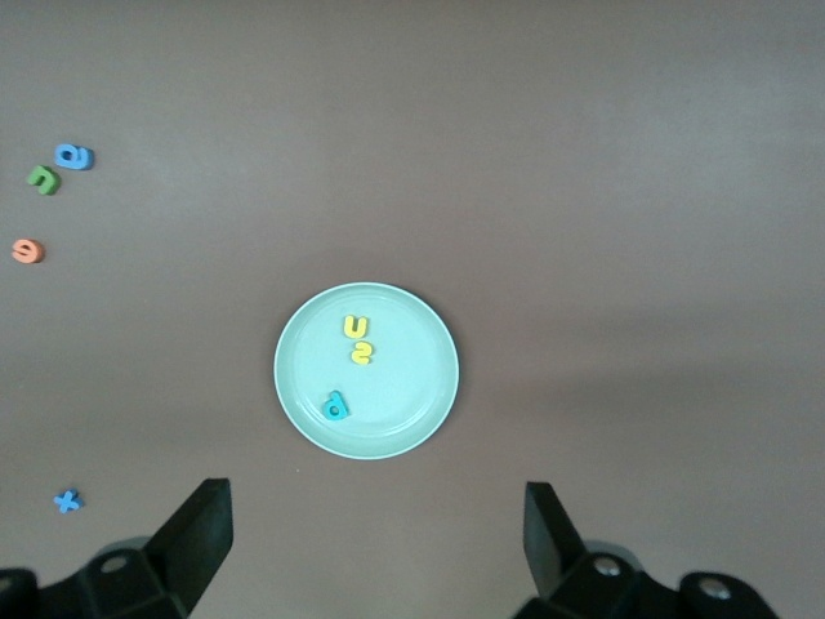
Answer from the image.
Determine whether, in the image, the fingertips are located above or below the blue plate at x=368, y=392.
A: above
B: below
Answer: B
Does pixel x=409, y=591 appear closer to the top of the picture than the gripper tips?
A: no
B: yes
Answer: A
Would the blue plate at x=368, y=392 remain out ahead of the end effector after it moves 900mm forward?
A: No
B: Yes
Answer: A
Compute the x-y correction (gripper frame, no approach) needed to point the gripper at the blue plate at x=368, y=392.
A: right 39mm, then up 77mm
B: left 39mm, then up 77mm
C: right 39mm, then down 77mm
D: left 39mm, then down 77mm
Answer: D
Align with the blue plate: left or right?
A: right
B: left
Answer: B
